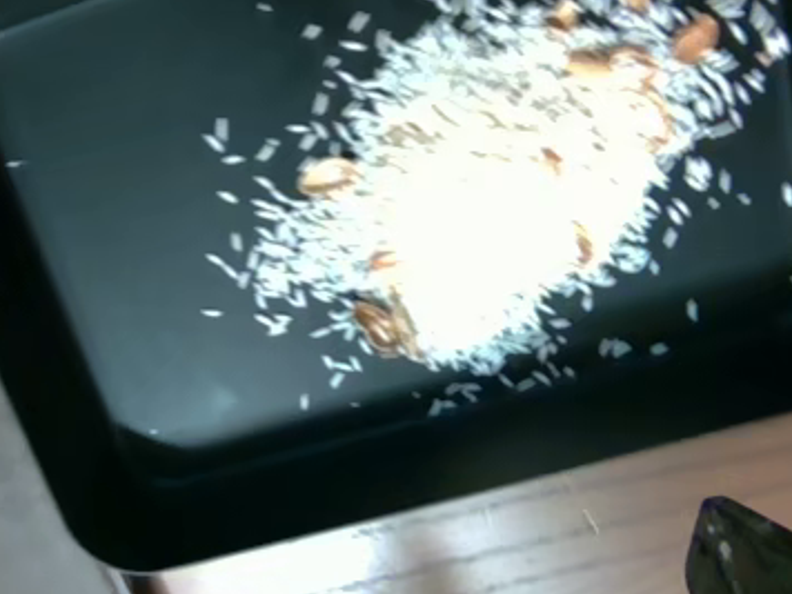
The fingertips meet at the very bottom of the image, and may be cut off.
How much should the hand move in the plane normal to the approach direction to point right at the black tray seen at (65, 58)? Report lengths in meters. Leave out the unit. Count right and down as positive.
[-0.081, -0.046]

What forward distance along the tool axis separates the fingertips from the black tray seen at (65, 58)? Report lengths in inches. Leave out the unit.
6.6

